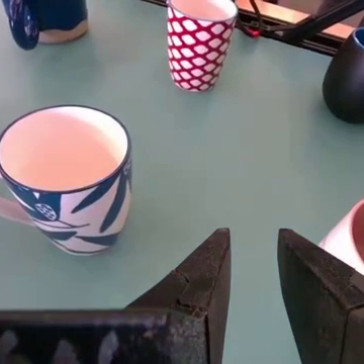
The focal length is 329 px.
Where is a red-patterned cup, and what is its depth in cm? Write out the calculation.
Pixel: (200, 41)
Endpoints: (168, 45), (228, 45)
Size in the image = 228 − 168 = 60 px
Actual size ≈ 7.6 cm
Distance from the camera = focal length × actual size ÷ size in the image = 329 × 7.6 ÷ 60 = 41.7 cm
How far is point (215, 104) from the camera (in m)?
0.44
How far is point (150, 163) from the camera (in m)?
0.36
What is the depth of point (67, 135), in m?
0.24
